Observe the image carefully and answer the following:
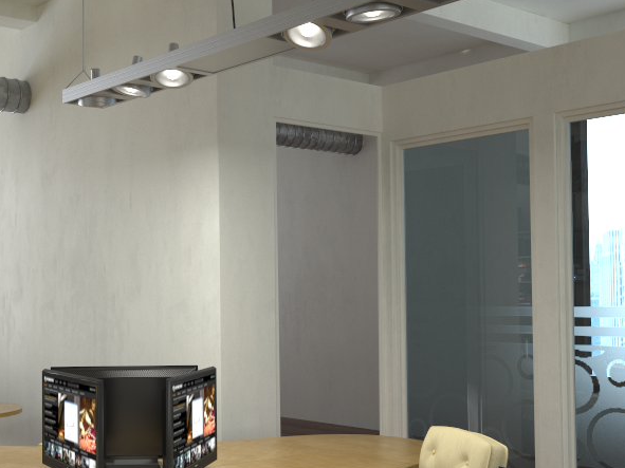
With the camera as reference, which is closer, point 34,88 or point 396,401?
point 396,401

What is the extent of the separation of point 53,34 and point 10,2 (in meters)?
0.53

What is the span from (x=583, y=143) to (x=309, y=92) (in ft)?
6.66

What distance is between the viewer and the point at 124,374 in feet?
16.4

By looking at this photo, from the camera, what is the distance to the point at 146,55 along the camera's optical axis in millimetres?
7409

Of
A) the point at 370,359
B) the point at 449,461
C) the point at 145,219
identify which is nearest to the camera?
the point at 449,461

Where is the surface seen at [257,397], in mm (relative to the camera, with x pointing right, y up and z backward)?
(-407, -1205, -6867)

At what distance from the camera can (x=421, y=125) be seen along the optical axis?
7737mm

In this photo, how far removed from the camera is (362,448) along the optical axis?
18.8ft

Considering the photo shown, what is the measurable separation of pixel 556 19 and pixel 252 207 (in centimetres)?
463

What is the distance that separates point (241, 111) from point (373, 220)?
5194 mm

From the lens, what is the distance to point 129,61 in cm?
758

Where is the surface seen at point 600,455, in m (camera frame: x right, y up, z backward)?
(1.93, -1.52, -6.66)

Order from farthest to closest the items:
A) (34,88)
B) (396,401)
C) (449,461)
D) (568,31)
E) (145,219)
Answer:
1. (568,31)
2. (34,88)
3. (396,401)
4. (145,219)
5. (449,461)

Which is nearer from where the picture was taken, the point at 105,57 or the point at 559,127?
the point at 559,127

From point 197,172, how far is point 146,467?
2620mm

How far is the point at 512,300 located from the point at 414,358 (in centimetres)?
103

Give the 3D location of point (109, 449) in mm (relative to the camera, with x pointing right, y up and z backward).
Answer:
(-1091, -1163, -4924)

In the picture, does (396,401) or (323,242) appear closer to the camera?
(396,401)

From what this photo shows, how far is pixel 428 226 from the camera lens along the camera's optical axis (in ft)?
25.4

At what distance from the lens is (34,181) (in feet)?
28.4

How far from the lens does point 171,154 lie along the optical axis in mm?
7127

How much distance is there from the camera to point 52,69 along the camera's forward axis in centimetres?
847
